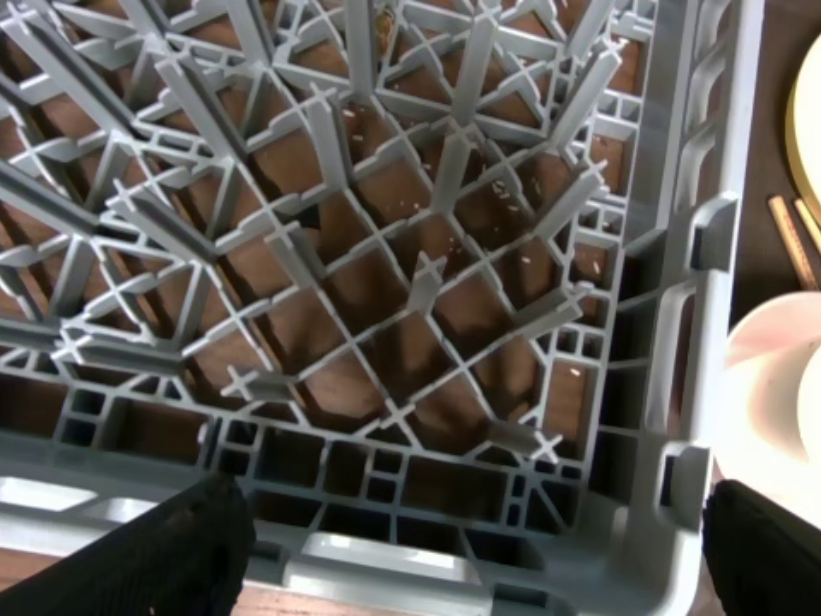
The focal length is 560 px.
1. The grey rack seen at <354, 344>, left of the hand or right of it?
left
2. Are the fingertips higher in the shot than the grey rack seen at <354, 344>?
no
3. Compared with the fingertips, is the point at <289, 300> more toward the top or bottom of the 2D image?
top
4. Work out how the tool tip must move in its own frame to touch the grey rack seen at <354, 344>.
left by 0.057 m, down by 0.060 m, forward by 0.159 m
